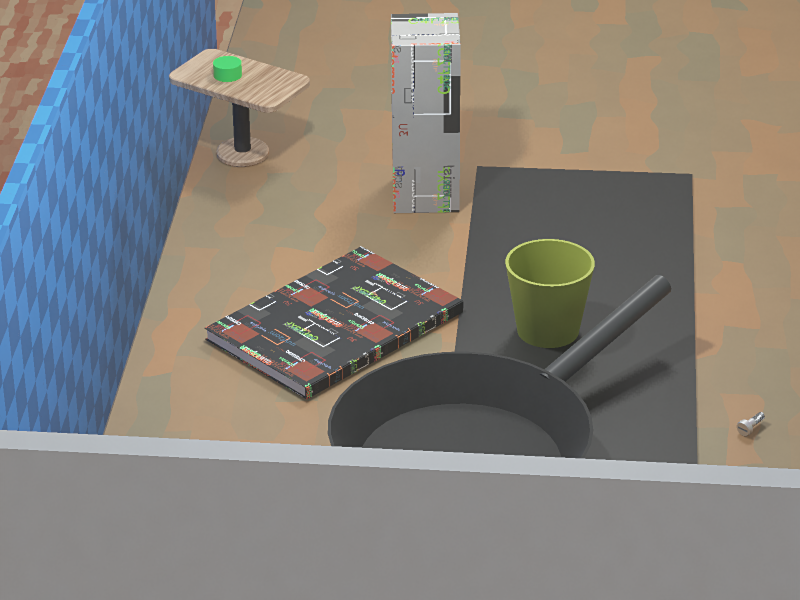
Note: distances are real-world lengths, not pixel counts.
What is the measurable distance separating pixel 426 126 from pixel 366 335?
0.916 ft

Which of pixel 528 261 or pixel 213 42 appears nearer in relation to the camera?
pixel 528 261

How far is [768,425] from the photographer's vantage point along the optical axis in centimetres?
243.2

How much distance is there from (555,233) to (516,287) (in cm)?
22.4

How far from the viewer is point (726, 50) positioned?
10.065 feet

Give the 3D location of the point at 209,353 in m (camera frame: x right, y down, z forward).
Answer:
(-0.186, 0.052, 2.539)

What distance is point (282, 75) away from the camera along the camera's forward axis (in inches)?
110.90

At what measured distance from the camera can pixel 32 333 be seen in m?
2.468

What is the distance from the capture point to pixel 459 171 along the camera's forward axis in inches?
107.59

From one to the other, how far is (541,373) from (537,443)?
69 mm

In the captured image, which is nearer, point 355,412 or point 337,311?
point 355,412

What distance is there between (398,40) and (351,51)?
0.417m

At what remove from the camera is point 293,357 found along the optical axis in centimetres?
250.3

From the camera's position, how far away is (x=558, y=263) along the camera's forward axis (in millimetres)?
2562

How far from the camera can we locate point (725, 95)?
117.11 inches

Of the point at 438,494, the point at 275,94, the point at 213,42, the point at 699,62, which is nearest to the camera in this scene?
the point at 438,494

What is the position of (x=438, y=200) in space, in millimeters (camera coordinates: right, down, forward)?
(41, -105, 2752)
